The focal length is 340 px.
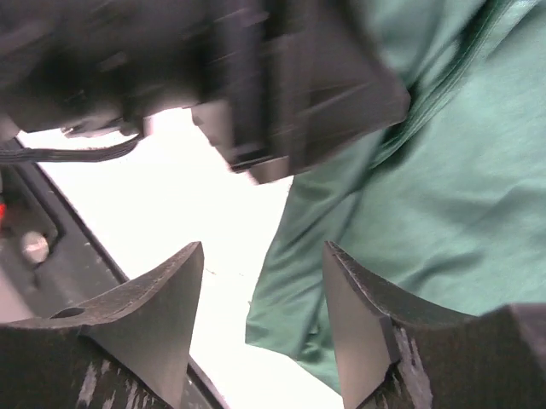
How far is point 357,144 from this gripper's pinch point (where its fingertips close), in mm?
86

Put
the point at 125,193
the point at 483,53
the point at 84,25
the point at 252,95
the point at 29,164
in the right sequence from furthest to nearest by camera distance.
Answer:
1. the point at 29,164
2. the point at 125,193
3. the point at 483,53
4. the point at 252,95
5. the point at 84,25

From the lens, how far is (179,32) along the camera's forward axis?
87mm

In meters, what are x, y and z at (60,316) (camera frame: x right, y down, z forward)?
(-0.047, 0.024, 0.073)

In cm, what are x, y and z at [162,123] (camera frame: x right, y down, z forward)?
(-8.0, -5.9, 23.6)

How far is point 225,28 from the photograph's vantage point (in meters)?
0.088

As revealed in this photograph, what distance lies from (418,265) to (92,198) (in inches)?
9.81

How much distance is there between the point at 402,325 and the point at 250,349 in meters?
0.209

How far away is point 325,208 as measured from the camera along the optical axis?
8.02 inches

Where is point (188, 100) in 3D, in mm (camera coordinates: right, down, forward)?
(-27, -33, 104)

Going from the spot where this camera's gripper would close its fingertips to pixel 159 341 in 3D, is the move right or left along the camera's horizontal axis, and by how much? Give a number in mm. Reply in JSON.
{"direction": "left", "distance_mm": 26}

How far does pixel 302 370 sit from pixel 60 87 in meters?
0.219

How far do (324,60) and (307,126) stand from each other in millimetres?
26

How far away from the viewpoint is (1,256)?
0.323 meters

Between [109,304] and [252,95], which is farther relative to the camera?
[252,95]

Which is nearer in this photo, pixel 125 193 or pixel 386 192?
pixel 386 192

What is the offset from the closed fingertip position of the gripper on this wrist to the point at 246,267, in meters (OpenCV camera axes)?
(-0.014, 0.023, 0.083)

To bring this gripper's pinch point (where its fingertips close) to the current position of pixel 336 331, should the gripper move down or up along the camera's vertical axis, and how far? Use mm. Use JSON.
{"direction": "down", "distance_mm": 24}

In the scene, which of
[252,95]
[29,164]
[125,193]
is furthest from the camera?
[29,164]

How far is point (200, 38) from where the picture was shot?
9.0cm

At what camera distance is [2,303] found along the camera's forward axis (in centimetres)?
33.9

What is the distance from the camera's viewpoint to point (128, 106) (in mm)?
97

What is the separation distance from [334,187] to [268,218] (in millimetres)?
49

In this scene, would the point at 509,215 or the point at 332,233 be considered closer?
the point at 509,215

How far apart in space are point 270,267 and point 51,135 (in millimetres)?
213

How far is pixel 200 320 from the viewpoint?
255 mm

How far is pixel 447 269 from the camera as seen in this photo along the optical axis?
186 millimetres
